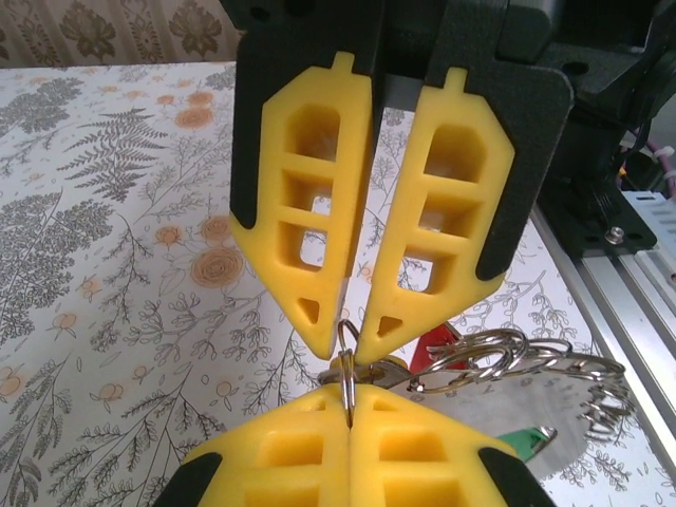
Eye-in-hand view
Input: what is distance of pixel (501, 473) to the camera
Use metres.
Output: Depth: 0.058 m.
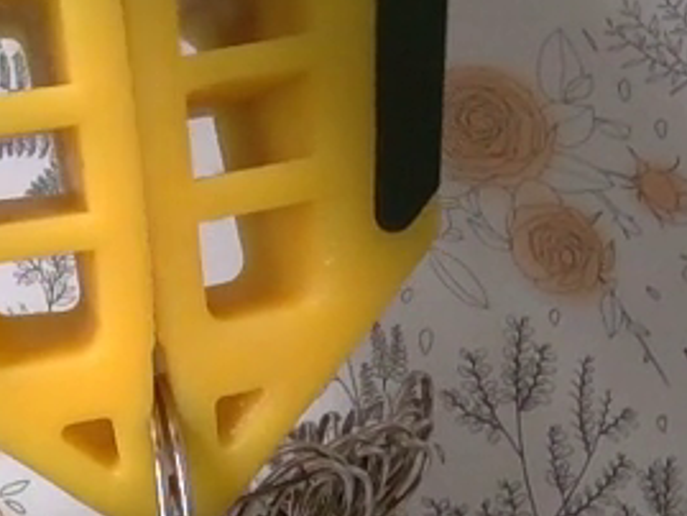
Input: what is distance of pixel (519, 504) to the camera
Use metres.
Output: Depth: 0.265 m.
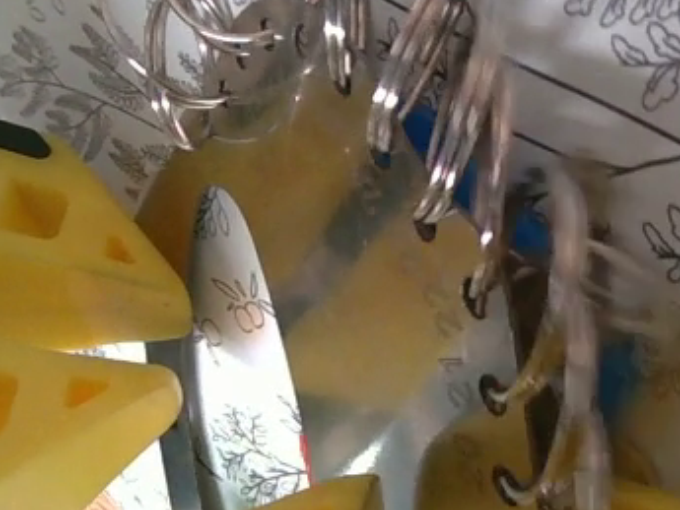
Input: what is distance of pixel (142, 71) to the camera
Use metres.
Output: Depth: 0.141 m.
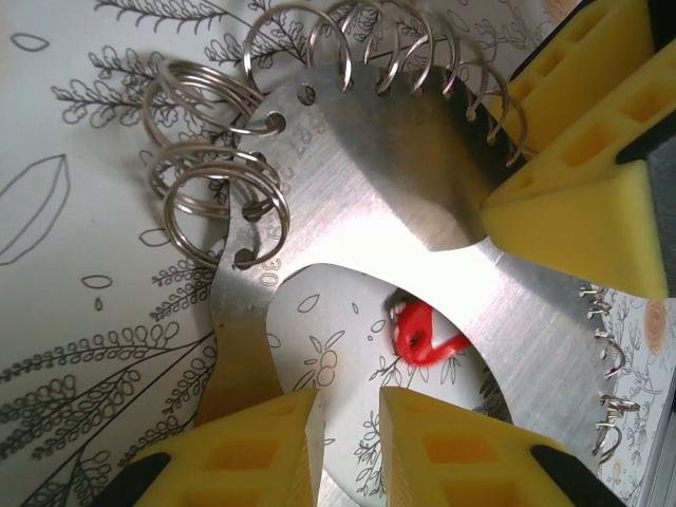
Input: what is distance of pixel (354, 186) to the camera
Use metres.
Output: Depth: 0.101 m.
